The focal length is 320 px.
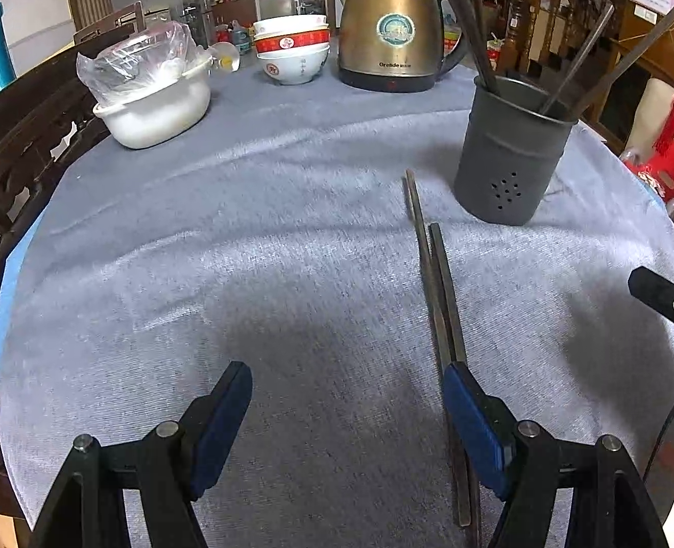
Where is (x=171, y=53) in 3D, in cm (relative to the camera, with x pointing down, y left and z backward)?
(-26.8, 20.2, -27.0)

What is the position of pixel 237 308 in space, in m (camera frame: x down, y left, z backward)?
(0.021, 0.062, -0.189)

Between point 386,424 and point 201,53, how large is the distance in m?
0.465

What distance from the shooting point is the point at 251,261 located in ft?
0.689

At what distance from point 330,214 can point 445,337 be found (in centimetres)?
12.5

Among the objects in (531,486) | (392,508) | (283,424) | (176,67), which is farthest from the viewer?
(176,67)

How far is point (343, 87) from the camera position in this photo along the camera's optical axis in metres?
0.412

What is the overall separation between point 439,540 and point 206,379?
0.153m

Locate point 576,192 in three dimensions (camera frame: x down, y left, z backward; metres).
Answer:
(-0.090, -0.255, -0.255)

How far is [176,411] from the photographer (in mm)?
149

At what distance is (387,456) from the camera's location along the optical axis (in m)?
0.134

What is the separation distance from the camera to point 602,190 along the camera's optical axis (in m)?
0.261

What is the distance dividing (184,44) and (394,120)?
287mm

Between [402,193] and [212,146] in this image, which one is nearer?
[402,193]

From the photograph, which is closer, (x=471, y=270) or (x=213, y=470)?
(x=213, y=470)

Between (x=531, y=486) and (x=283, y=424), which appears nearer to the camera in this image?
(x=531, y=486)

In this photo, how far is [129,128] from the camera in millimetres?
306

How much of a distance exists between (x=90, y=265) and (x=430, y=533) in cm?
31.9

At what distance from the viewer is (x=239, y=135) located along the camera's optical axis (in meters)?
0.328

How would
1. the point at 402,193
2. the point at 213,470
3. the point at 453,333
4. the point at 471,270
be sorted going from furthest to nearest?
the point at 402,193 > the point at 471,270 > the point at 453,333 > the point at 213,470

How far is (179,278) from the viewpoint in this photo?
20.4cm

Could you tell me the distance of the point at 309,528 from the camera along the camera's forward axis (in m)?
0.113

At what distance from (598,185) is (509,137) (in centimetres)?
22.6
